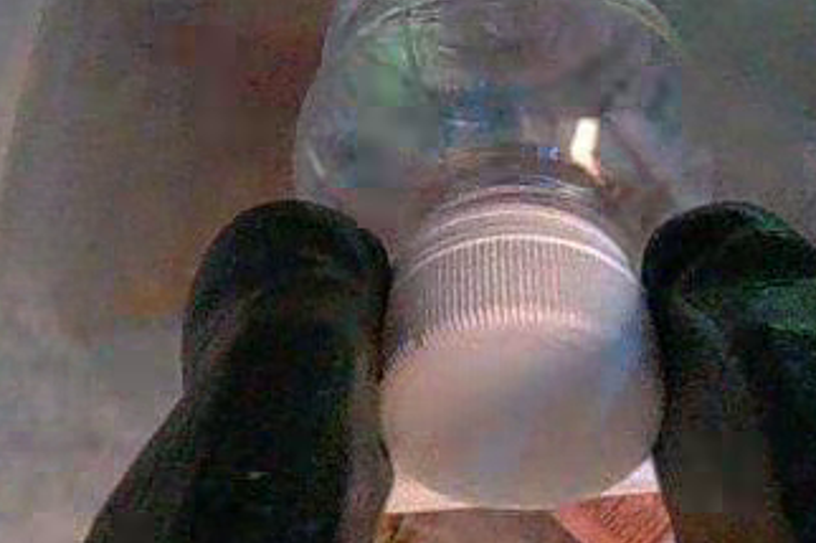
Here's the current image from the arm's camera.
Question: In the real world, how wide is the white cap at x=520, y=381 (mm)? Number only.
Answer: 23

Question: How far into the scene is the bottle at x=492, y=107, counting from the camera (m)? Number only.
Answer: 0.125

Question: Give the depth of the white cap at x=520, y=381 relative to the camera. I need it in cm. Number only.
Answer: 9.0

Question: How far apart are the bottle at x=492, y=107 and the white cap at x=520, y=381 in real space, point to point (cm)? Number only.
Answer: 4.4

